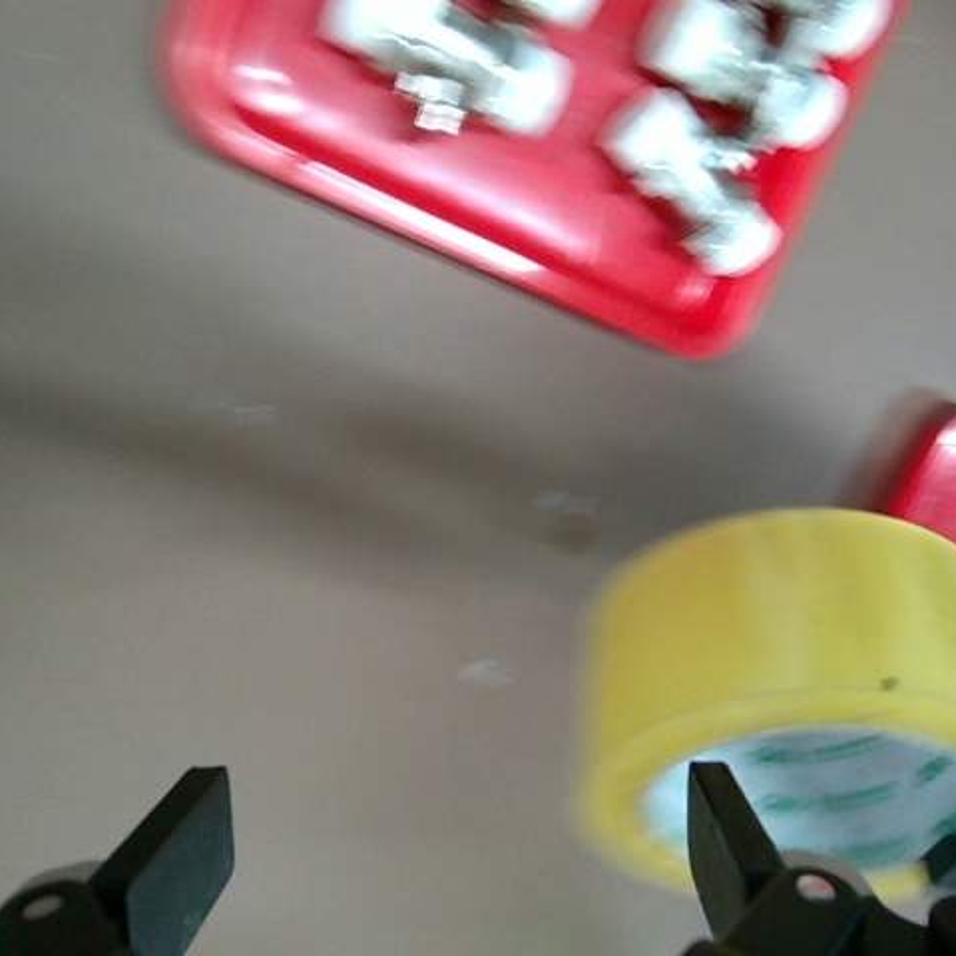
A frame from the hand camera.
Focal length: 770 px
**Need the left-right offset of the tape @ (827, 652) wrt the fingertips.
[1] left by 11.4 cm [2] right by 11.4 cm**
[2]

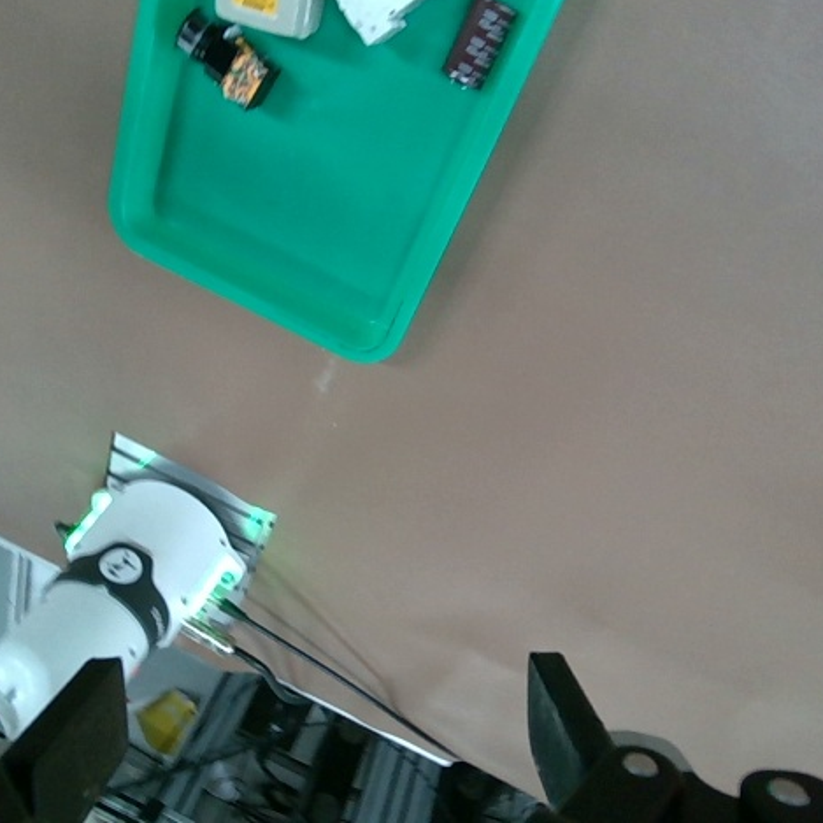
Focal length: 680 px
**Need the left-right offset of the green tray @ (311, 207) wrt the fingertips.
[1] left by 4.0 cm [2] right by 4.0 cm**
[1]

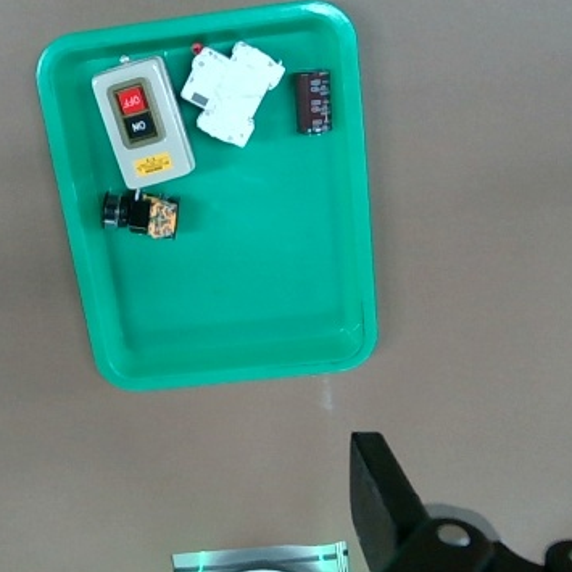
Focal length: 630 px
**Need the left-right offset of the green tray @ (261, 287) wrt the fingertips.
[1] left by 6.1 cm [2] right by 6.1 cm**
[2]

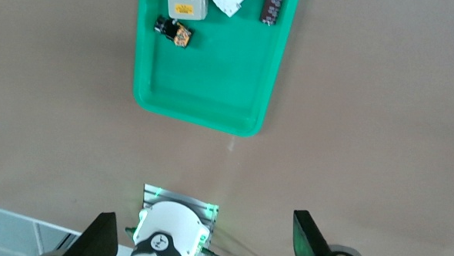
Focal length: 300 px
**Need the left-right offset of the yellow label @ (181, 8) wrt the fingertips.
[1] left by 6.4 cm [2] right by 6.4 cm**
[1]

